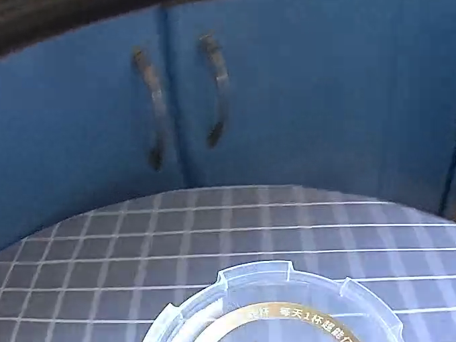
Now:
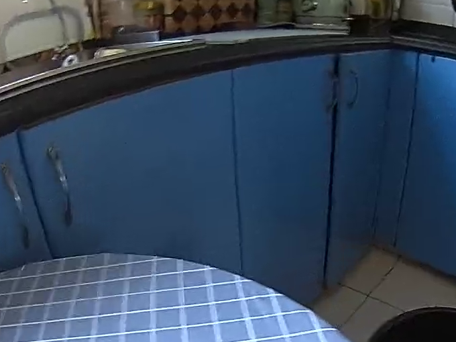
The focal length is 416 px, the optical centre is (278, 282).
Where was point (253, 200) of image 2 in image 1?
[399, 139]
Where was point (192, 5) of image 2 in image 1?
out of view
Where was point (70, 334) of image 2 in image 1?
hidden
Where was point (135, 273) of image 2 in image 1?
[353, 221]
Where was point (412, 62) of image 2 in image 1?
out of view
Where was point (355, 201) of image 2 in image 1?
out of view
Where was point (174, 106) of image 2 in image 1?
[347, 14]
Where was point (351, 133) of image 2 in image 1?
out of view
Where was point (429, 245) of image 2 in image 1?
out of view
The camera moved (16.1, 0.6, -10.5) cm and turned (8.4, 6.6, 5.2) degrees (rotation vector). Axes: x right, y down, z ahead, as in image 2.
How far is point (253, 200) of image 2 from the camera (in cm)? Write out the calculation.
Same point in image 1: (399, 139)
Lens distortion: too large to triangulate
Estimated depth ≈ 82.3 cm
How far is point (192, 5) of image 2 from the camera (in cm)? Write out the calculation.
Same point in image 1: out of view, so can't triangulate
Estimated depth ≈ 91.2 cm
